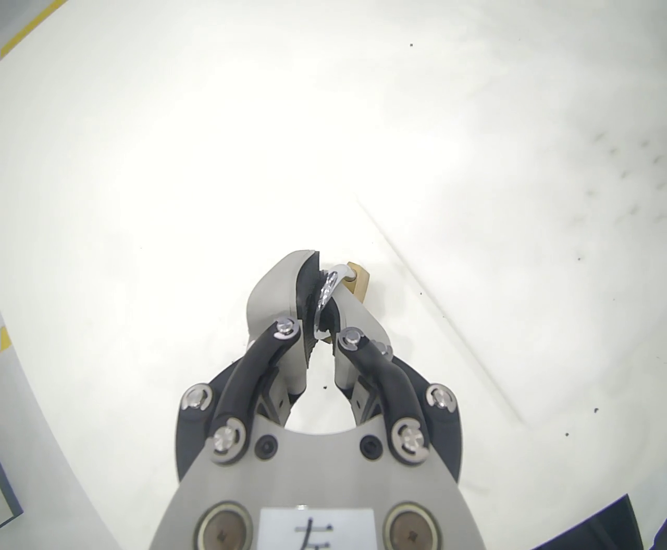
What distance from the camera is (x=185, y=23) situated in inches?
7.08

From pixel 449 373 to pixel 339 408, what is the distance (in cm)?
8.0

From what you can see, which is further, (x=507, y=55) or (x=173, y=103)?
(x=173, y=103)

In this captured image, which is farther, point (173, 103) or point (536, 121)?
point (173, 103)

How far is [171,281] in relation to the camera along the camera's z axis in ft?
0.606

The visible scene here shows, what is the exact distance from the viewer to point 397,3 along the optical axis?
16.4 cm

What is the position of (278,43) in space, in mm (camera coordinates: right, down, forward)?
(-33, -169, 173)

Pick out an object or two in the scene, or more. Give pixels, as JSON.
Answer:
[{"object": "silver shackle", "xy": [329, 295]}]

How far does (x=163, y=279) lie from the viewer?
18.5 centimetres

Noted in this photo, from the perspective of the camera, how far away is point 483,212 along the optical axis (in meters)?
0.162

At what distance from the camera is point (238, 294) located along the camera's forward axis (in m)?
0.180

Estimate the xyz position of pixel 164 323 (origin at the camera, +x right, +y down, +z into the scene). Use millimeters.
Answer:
(-121, 37, 186)

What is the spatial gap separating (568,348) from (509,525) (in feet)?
0.469

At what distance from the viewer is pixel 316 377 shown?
0.177 m

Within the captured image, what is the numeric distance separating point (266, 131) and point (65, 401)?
0.278 meters

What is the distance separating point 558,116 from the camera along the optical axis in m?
0.153

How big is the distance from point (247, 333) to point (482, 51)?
25.7cm
